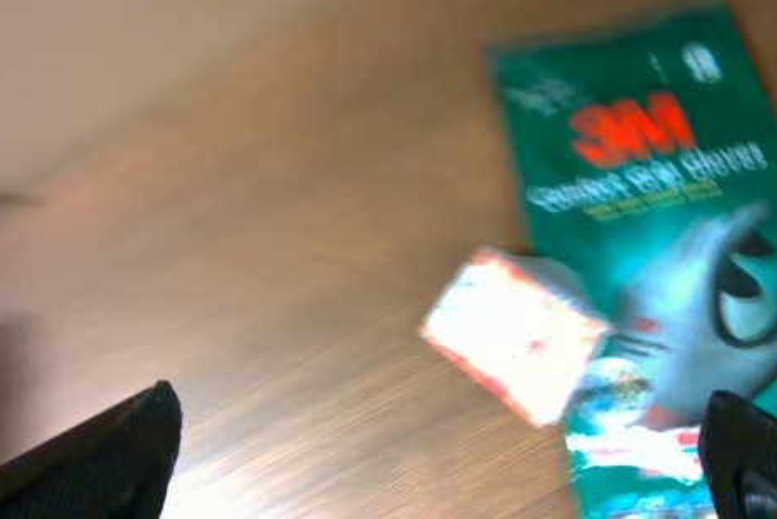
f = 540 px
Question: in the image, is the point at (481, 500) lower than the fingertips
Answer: Yes.

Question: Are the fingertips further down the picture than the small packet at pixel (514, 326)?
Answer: Yes.

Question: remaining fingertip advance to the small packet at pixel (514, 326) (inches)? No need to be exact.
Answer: Around 6 inches forward.

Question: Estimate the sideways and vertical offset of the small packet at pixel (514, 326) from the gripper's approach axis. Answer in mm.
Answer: It's 36 millimeters to the right and 91 millimeters down in the gripper's frame.

